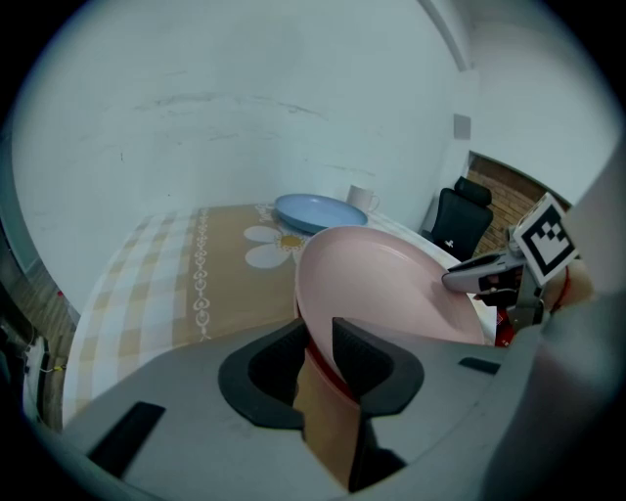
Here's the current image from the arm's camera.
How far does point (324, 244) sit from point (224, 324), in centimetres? 14.2 centimetres
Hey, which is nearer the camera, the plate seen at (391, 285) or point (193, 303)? Point (193, 303)
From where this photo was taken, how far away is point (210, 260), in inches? 7.7 inches
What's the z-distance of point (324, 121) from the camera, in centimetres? 37.4 centimetres
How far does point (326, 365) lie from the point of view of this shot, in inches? 3.4 inches
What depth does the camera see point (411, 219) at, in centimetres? 105.9 centimetres
